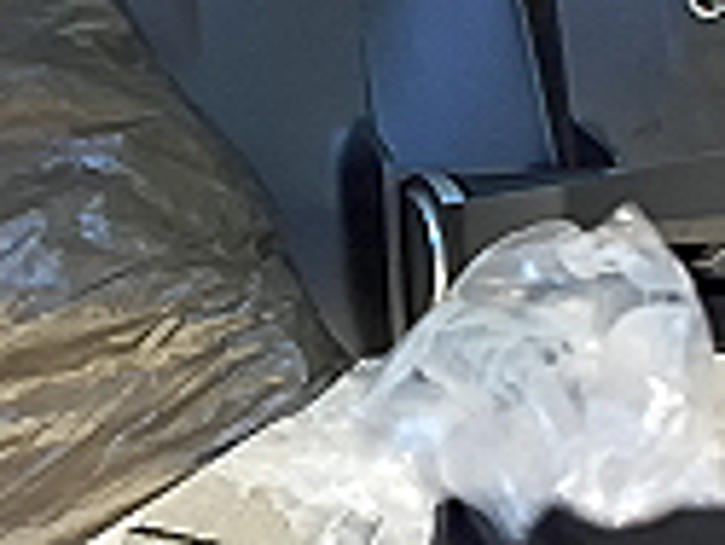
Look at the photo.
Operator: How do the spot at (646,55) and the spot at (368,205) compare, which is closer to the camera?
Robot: Looking at the spot at (646,55) and the spot at (368,205), the camera sits closer to the spot at (368,205).
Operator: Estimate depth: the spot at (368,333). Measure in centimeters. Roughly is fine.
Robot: Seen from the camera, the spot at (368,333) lies at a depth of 38 cm.
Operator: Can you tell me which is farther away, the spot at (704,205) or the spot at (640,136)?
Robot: Checking the spot at (704,205) against the spot at (640,136), the farther from the camera turns out to be the spot at (640,136).
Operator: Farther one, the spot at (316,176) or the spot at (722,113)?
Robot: Of the spot at (316,176) and the spot at (722,113), the more remote from the camera is the spot at (722,113).
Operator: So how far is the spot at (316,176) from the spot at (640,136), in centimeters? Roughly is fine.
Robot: The estimated distance from the spot at (640,136) to the spot at (316,176) is 33 cm.
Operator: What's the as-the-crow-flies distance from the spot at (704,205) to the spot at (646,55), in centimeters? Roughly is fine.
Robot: The Euclidean distance from the spot at (704,205) to the spot at (646,55) measures 42 cm.
